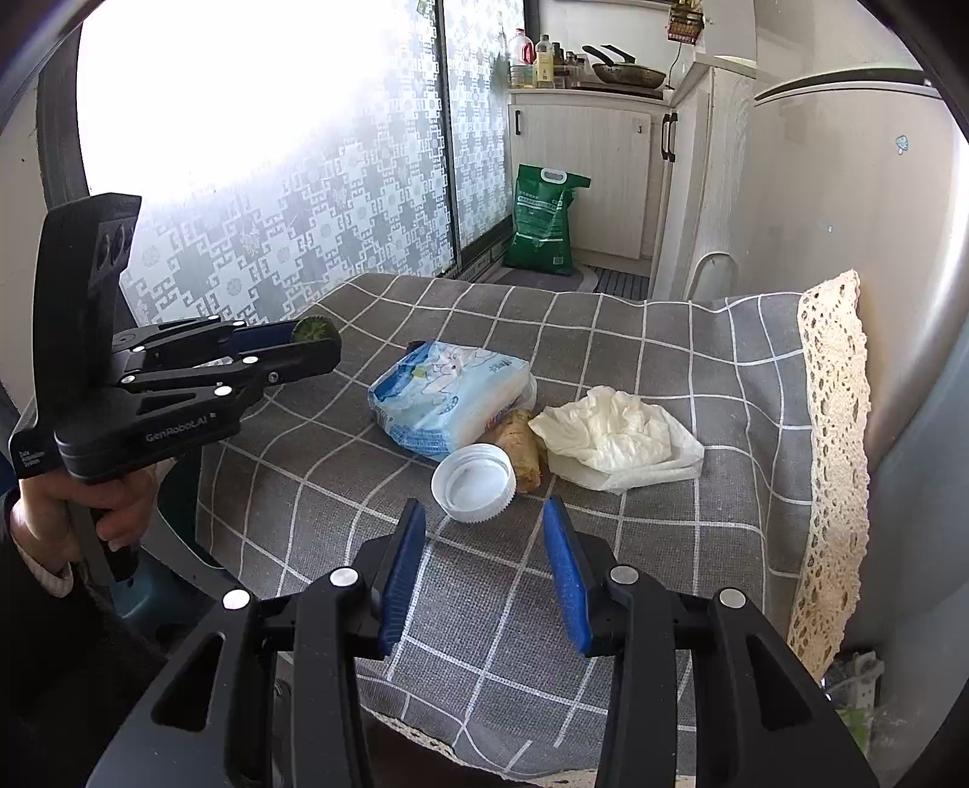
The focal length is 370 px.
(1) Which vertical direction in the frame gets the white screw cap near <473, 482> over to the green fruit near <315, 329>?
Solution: up
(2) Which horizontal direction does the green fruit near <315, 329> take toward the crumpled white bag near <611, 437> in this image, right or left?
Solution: right
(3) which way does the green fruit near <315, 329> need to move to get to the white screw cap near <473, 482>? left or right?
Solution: right
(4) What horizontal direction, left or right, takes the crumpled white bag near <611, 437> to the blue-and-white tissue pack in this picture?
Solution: left
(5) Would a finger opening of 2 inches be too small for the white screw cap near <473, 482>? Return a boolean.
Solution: false
